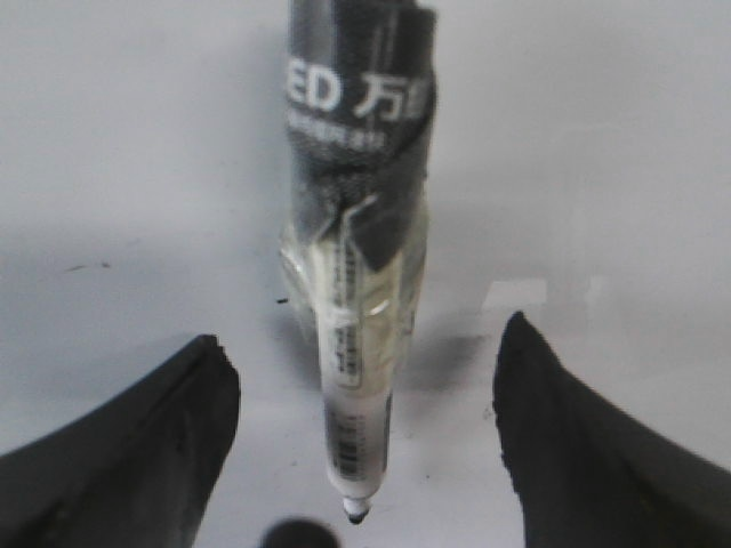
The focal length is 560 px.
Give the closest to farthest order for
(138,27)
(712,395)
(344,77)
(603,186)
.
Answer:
(344,77) → (138,27) → (603,186) → (712,395)

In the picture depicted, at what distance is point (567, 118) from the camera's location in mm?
109

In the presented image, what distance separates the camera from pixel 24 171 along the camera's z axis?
0.108 metres

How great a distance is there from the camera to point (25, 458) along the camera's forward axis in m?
0.073

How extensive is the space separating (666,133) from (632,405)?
8.2 centimetres

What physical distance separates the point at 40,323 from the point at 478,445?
11.8 cm

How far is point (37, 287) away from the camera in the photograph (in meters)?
0.122

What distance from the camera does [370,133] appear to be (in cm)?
7.3

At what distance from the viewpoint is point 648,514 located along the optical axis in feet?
0.227

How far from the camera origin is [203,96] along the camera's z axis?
0.102m

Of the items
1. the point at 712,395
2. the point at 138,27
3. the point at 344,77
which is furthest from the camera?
the point at 712,395

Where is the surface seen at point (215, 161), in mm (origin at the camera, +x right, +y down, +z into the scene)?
(-29, -17, 109)

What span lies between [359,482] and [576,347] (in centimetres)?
6.4

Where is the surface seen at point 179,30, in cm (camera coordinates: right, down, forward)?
(-3.2, -3.7, 9.6)

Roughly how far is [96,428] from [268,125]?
0.192 feet

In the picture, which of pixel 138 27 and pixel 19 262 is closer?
pixel 138 27

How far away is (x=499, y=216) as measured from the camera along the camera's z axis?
0.394 feet

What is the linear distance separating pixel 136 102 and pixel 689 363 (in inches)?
5.78

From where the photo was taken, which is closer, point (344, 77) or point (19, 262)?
point (344, 77)

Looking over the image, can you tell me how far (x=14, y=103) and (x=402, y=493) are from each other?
0.144m

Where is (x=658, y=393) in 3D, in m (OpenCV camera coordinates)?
(0.080, 0.040, 0.155)

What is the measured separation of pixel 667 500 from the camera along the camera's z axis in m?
0.067
